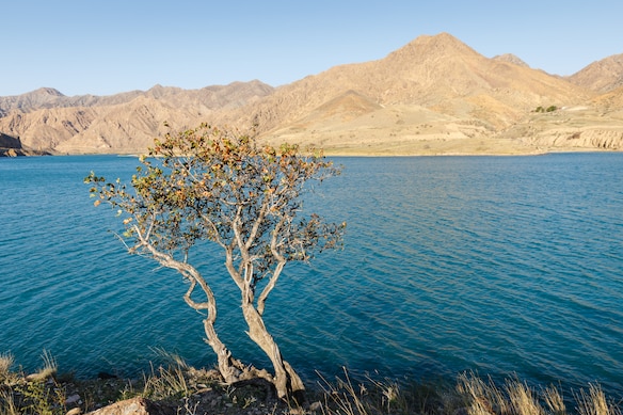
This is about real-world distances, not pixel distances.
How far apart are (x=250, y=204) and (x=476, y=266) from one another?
98.4ft

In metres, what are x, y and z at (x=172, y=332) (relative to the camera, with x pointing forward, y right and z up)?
(29.89, -10.13, -9.09)

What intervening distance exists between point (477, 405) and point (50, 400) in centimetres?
2051

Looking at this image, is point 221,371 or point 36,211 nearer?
point 221,371

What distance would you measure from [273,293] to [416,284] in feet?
43.1

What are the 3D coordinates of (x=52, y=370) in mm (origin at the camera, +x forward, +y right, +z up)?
(23556, -14783, -9330)

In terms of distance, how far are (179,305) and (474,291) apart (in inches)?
998

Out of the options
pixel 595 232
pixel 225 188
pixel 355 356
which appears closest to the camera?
pixel 225 188

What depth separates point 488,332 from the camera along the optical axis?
28.2 metres

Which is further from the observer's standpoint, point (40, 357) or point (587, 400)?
point (40, 357)

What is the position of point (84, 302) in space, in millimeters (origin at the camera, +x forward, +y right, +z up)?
(35321, -19444, -8147)

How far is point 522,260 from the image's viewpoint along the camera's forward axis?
140 ft

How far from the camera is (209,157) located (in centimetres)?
1750

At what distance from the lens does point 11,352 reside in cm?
2707

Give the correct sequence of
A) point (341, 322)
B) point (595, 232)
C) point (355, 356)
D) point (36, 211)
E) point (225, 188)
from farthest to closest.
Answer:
point (36, 211) → point (595, 232) → point (341, 322) → point (355, 356) → point (225, 188)

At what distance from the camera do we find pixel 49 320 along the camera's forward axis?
31.8 meters

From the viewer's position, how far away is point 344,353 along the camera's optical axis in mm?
26068

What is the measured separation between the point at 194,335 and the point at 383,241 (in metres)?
29.4

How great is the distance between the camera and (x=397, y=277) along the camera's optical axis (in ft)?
129

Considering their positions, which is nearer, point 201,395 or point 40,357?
point 201,395

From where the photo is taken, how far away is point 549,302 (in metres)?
32.3

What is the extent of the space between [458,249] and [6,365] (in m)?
42.7

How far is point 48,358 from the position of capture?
2611 cm
